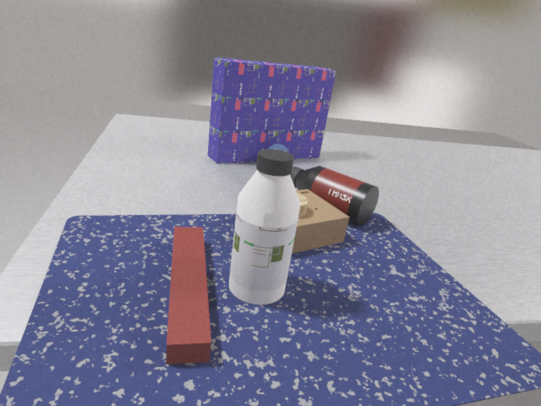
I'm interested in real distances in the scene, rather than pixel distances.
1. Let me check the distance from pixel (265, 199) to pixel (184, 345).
12.3 cm
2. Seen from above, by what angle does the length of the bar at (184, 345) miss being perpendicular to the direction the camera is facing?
79 deg
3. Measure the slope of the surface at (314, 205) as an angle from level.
1 deg
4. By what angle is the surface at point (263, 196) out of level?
62 deg
